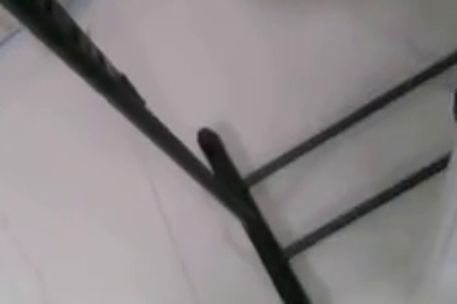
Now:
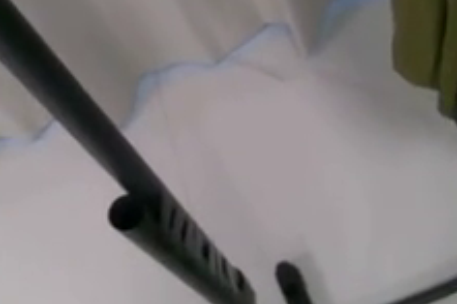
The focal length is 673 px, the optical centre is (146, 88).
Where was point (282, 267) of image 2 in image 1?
[202, 134]
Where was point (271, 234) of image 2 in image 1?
[194, 110]
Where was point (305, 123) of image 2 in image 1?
[216, 12]
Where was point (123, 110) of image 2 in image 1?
hidden
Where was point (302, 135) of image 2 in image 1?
[215, 23]
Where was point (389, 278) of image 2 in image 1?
[296, 127]
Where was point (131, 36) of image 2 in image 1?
out of view
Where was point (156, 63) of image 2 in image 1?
out of view
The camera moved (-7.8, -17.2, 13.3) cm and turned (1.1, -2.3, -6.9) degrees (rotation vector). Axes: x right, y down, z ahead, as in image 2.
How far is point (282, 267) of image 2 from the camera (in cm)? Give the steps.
Same point in image 1: (202, 134)
Lens distortion: small
With the camera's turn undone = (202, 134) rotated by (-1.1, 2.3, 6.9) degrees = (223, 155)
Shift in y = 155 - 267 = -112 px
Pixels from centre = 155 - 88 = 67 px
Depth = (focal length * move down - pixels from centre * move ahead) / shift = (673 * (-17.2) - 67 * 13.3) / (-112) = (-11575.6 - 891.1) / (-112) = -12466.7 / (-112) = 111.3 cm
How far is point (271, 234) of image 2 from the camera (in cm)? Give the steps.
Same point in image 1: (194, 110)
Lens distortion: small
With the camera's turn undone = (194, 110) rotated by (-1.1, 2.3, 6.9) degrees = (217, 130)
Shift in y = 130 - 234 = -104 px
Pixels from centre = 130 - 88 = 42 px
Depth = (focal length * move down - pixels from centre * move ahead) / shift = (673 * (-17.2) - 42 * 13.3) / (-104) = (-11575.6 - 558.6) / (-104) = -12134.2 / (-104) = 116.7 cm
